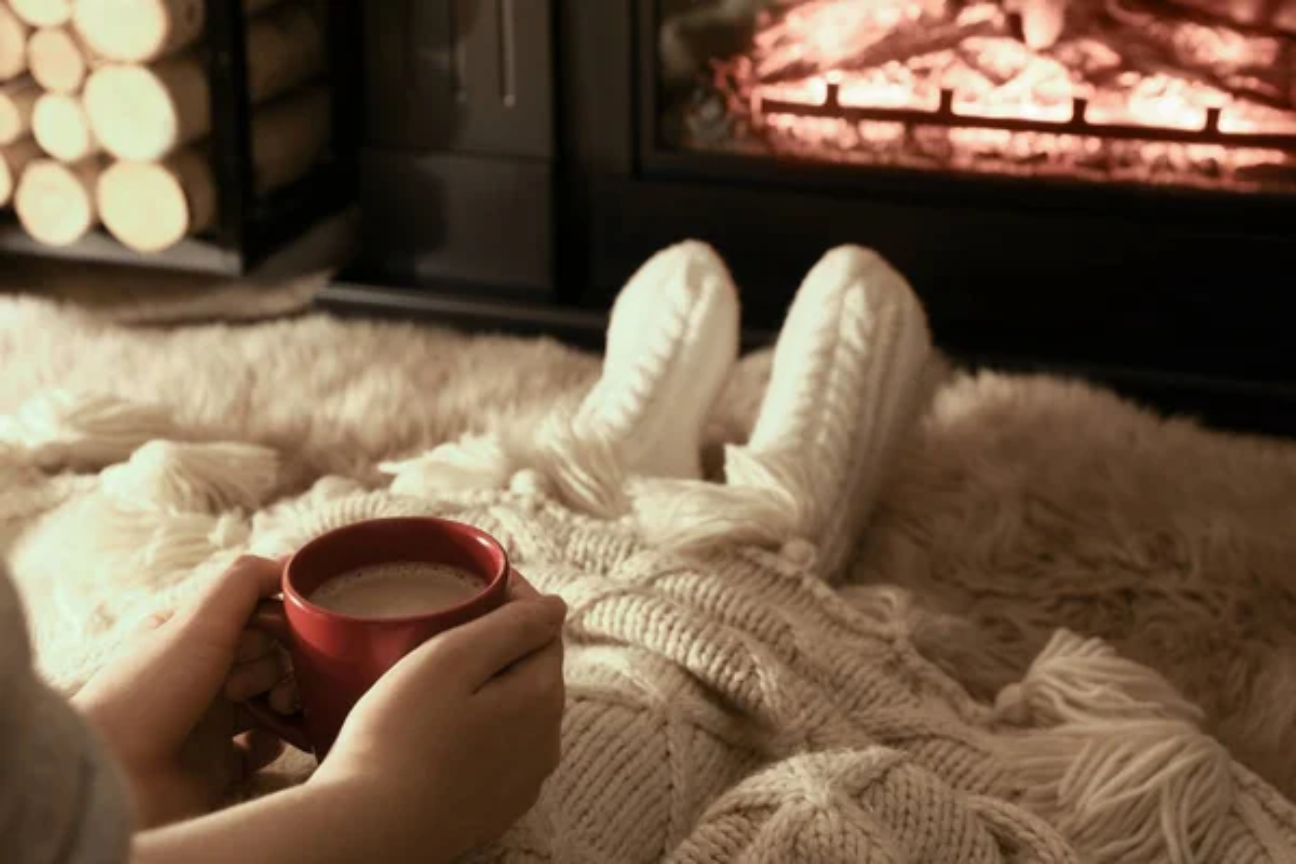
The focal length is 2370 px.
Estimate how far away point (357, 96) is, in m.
2.046
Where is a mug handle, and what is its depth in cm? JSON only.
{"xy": [262, 703], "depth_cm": 99.0}
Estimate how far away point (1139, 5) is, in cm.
176.1
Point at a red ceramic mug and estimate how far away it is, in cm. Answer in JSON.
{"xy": [366, 640], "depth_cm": 92.2}
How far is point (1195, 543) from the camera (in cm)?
150.0
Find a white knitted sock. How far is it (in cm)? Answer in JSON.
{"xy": [839, 398], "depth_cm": 147.5}
